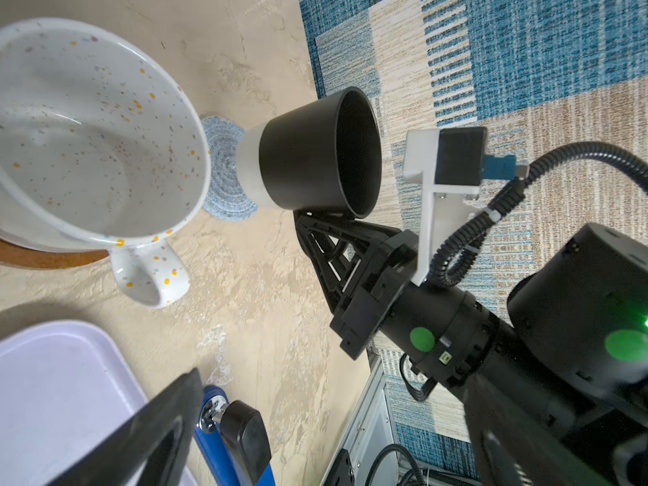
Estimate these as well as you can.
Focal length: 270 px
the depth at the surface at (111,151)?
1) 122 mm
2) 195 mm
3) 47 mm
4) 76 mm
2
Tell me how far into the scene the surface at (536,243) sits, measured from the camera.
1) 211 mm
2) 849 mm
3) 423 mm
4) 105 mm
3
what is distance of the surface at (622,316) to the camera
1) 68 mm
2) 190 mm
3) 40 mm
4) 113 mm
4
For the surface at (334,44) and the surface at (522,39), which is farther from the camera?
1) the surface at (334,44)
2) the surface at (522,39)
1
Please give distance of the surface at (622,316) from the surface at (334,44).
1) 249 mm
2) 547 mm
2
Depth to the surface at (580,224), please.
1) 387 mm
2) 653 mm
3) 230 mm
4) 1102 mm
1
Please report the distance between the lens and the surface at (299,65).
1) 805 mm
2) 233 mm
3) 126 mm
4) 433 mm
4
